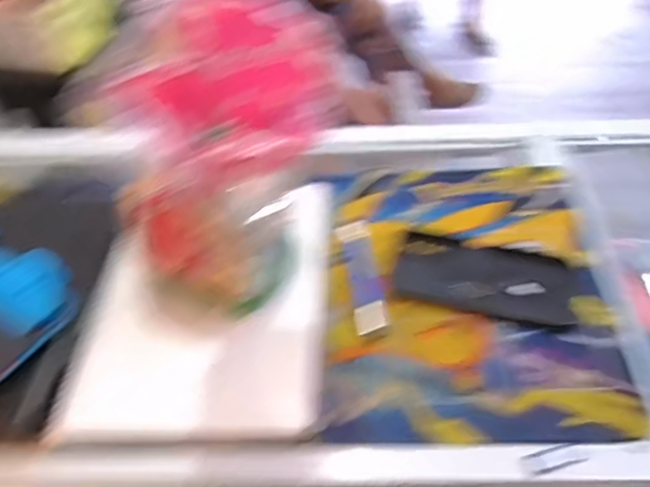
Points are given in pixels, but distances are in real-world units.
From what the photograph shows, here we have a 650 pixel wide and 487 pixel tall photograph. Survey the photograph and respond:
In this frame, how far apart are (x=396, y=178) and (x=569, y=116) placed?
1746mm

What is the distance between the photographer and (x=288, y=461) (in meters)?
0.407

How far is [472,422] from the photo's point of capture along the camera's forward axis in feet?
1.371

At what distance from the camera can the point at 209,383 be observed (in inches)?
17.15

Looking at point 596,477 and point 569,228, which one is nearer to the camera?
point 596,477

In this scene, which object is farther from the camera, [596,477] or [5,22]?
[5,22]

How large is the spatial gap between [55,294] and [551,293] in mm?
418

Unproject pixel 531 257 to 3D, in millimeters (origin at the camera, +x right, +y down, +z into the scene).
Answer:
(189, 13, 504)

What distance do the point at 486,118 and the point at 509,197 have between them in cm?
160.9

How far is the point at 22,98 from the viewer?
0.814 meters

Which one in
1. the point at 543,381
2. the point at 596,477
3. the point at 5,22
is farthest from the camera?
the point at 5,22

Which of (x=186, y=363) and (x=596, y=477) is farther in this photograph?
(x=186, y=363)

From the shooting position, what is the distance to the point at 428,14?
104.73 inches

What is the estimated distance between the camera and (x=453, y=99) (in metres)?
2.019

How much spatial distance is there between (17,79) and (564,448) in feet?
2.688

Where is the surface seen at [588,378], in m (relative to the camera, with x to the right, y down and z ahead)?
(0.207, 0.106, 0.429)

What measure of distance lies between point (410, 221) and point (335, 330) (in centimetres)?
14.2

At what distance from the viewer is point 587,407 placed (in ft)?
1.357

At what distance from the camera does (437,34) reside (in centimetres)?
272.4

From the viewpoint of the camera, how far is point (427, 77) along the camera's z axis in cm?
199.6

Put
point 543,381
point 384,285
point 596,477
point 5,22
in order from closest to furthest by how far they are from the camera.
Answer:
point 596,477, point 543,381, point 384,285, point 5,22

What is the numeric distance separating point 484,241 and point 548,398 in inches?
6.30

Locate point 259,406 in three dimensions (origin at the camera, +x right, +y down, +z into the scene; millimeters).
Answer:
(-49, 123, 424)
